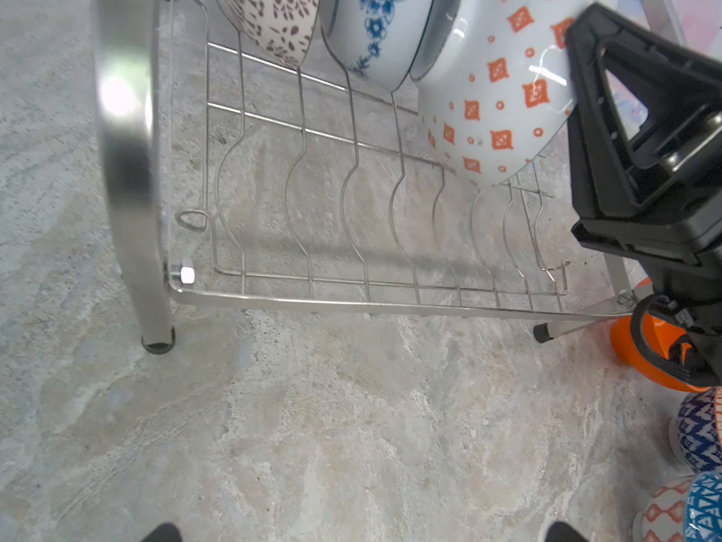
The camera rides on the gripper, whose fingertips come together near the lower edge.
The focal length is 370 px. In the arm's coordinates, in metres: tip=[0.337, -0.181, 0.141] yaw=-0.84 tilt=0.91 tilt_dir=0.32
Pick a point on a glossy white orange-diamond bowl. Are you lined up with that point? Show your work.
Glossy white orange-diamond bowl: pixel (485, 100)
Going straight down, the gripper lands at: (257, 500)
Gap right in the image: about 0.065 m
Gap up in the image: about 0.170 m
Image right, in the arm's axes = (cos(yaw), sin(yaw)) = (cos(-0.84), sin(-0.84)) = (0.667, -0.745)
Image up, in the arm's axes = (-sin(yaw), cos(yaw)) = (0.745, 0.667)
Move = gap right * image right + gap up * image up = 0.065 * (0.667, -0.745) + 0.170 * (0.745, 0.667) = (0.170, 0.065) m
Target = tip + move = (0.337, -0.181) + (0.170, 0.065) = (0.507, -0.116) m
Distance to move = sqrt(0.170^2 + 0.065^2) = 0.182 m
Lined up (within 0.02 m)? 0.182 >= 0.02, so no
